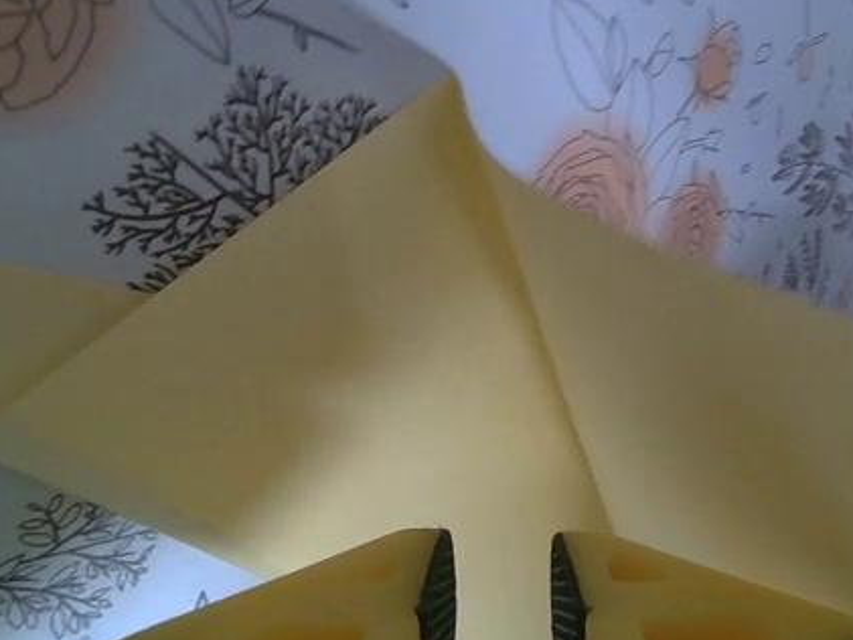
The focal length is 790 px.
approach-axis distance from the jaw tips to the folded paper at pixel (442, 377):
3.3 centimeters
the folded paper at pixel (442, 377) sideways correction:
0.9 centimeters left
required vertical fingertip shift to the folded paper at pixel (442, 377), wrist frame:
0.5 centimeters up
